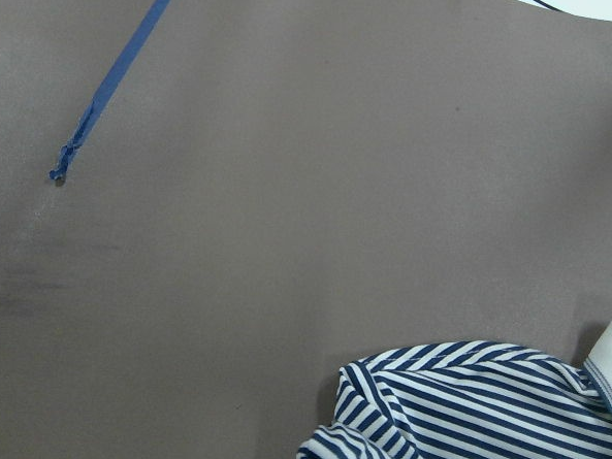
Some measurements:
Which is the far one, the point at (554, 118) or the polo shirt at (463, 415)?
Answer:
the point at (554, 118)
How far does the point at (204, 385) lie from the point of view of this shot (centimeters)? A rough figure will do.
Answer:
22cm
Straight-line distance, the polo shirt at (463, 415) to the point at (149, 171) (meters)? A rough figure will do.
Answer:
0.20m
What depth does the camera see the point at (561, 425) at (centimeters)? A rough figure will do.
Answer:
22cm
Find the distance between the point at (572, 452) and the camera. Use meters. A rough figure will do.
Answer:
0.22m
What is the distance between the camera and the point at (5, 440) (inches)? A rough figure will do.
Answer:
8in
